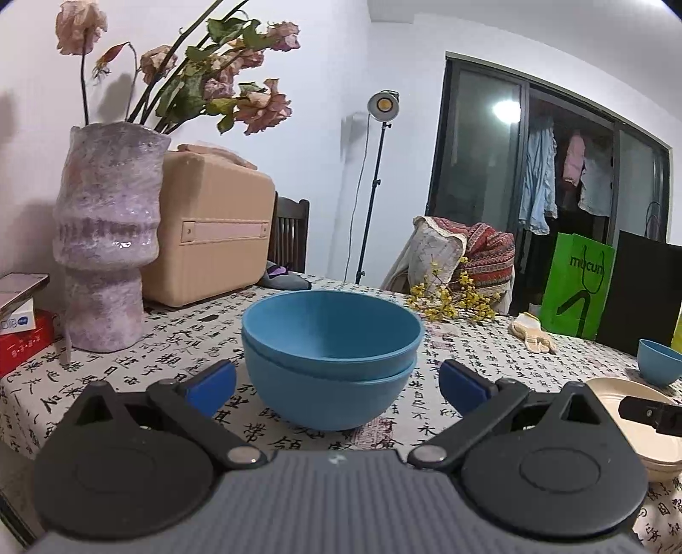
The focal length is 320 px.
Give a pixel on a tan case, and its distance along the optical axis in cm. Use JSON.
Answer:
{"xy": [209, 235], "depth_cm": 48.2}

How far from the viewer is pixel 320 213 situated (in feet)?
5.87

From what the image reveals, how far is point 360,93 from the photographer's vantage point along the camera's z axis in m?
2.02

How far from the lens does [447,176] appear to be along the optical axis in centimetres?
217.7

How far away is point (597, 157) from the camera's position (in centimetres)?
230.8

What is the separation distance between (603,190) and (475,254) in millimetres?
2596

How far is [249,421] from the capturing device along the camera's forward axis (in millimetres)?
250

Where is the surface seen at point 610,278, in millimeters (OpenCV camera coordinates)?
(783, -15, 671)

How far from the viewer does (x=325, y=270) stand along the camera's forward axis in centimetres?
214.7

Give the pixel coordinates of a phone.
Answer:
[20, 285]

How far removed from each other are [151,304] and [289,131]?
3.034 feet

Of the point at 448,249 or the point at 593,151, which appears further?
the point at 593,151

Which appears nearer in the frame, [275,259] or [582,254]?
[582,254]

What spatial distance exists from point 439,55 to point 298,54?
1.56 metres

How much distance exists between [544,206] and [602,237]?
1.25 m

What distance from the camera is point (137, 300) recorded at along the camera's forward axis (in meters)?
0.33

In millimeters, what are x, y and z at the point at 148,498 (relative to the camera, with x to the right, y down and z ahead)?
(-35, 39, 41)

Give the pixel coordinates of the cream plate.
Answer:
(651, 445)

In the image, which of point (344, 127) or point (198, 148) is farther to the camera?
point (344, 127)

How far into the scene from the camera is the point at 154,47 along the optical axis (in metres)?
0.38
